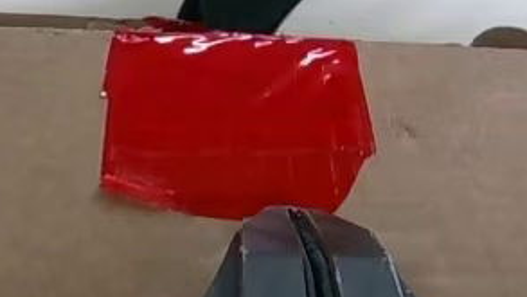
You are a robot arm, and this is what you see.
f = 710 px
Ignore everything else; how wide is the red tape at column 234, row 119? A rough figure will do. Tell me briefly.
roughly 5 cm
